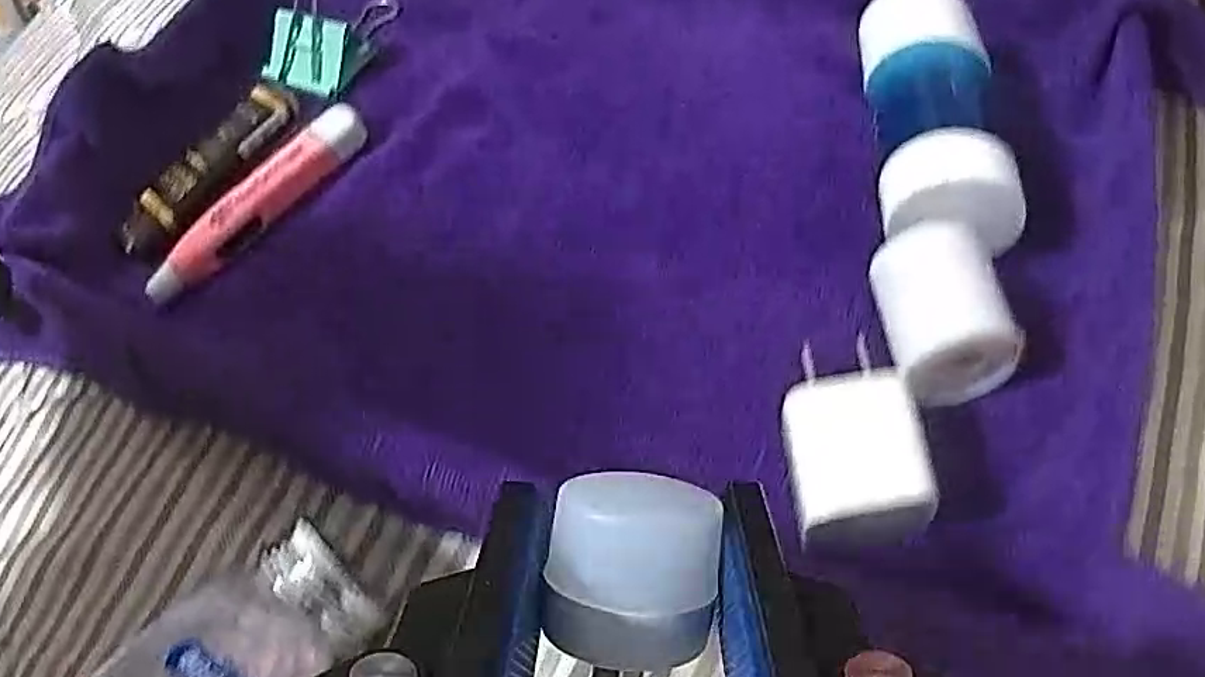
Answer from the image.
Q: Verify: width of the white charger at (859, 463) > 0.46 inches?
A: Yes
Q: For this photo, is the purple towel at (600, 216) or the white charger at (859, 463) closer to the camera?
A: The white charger
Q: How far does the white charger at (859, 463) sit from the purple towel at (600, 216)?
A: Approx. 4.3 inches
